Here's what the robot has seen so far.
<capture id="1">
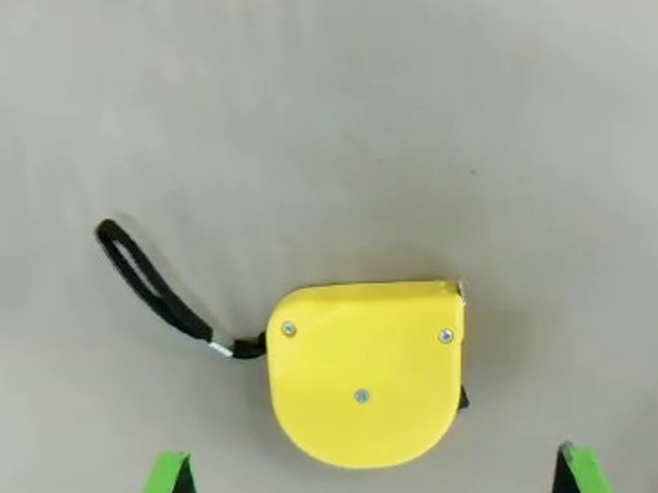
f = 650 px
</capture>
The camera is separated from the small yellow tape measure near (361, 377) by 18.8 cm.
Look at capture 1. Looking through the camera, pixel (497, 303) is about 20.4 cm away.
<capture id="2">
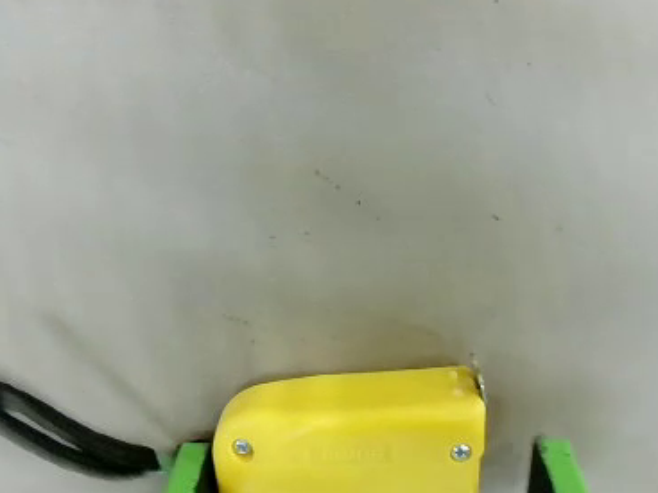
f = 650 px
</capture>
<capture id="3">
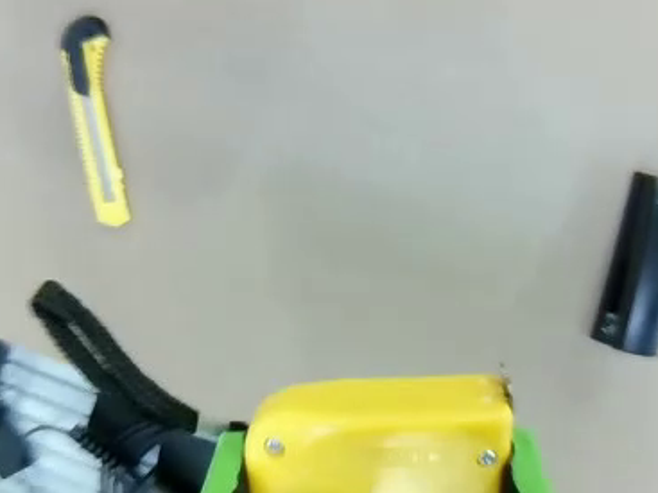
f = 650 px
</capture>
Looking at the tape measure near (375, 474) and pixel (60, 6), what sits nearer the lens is the tape measure near (375, 474).
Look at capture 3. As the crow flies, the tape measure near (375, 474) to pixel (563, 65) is 34.2 cm.
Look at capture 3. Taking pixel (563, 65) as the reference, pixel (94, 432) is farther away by 22.3 cm.
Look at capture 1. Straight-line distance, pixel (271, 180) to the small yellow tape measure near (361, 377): 6.5 cm.
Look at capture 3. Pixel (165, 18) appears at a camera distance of 40.7 cm.
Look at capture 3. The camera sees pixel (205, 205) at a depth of 42.8 cm.
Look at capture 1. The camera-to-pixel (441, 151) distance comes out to 19.3 cm.
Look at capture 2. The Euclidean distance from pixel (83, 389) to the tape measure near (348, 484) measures 6.9 cm.
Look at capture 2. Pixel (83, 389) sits 14.8 cm from the camera.
